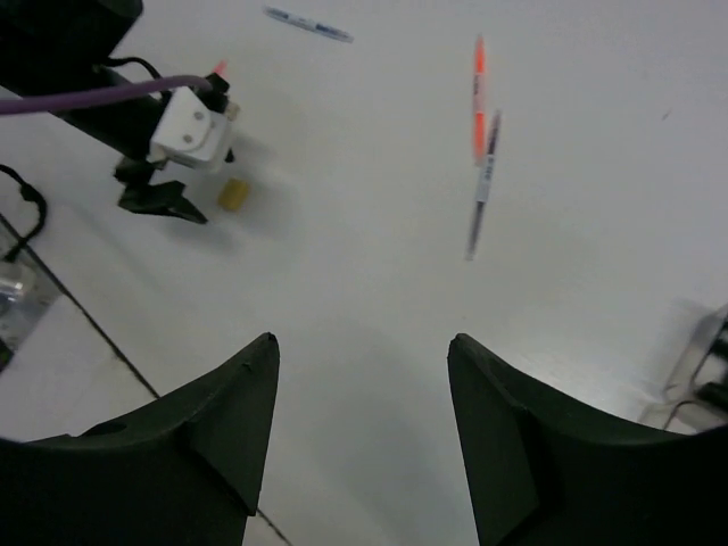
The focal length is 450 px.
How far do I shift left or right to line up with the dark pen at (484, 187)? (Unit: cm) Round it. Say it as you would aloud. Right: eleven centimetres.
Tell me whether the orange pen at (479, 97) is left or right of the end effector. Right.
Does the TCP fall short of the dark pen at (484, 187) after 61 centimetres along its heading? Yes or no? No.
If we only count the gripper's forward direction, how far is the orange pen at (479, 97) from the fingertips? (Unit: cm) Round it. Say it as you would aloud. Thirty-four centimetres.
